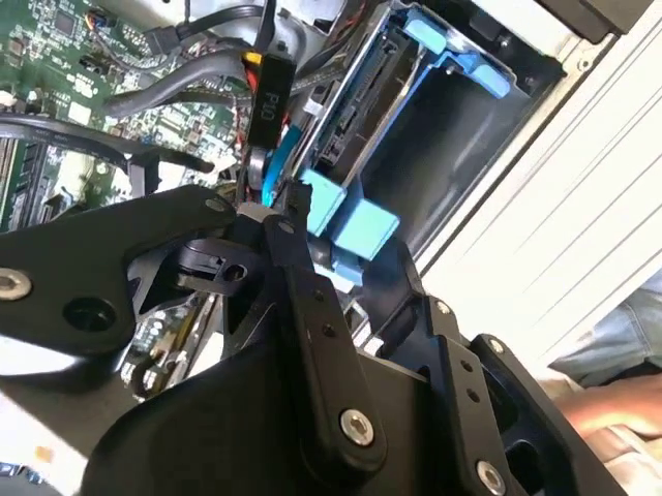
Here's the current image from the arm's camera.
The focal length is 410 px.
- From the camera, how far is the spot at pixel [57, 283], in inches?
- 2.5 in
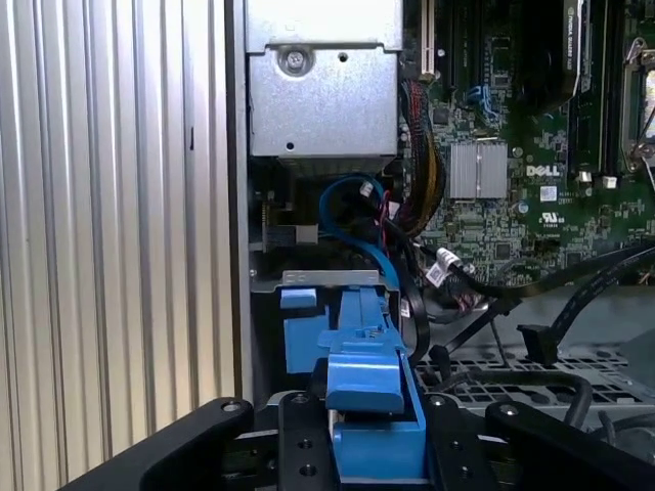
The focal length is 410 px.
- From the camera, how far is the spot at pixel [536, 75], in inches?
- 10.5 in
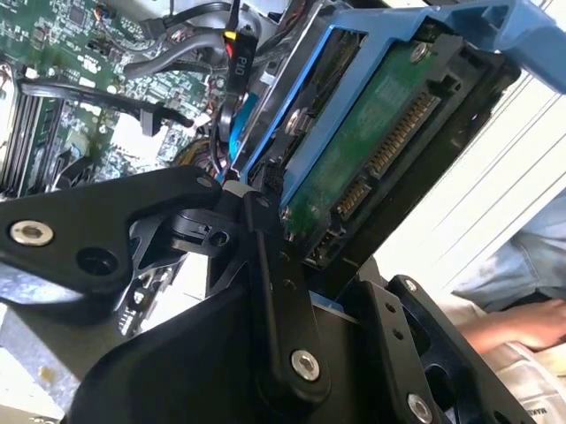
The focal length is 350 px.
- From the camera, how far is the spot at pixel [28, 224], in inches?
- 2.5 in
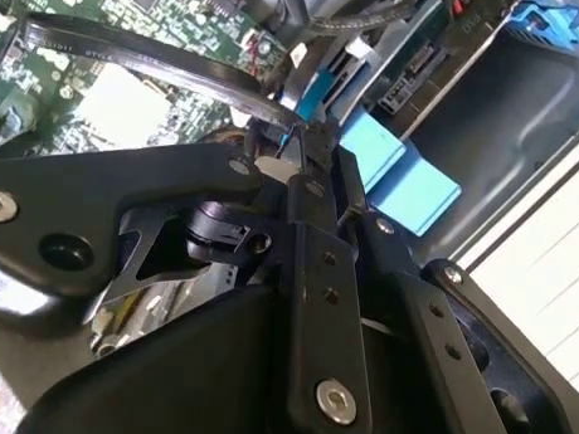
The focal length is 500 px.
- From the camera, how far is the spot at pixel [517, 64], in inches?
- 9.6 in
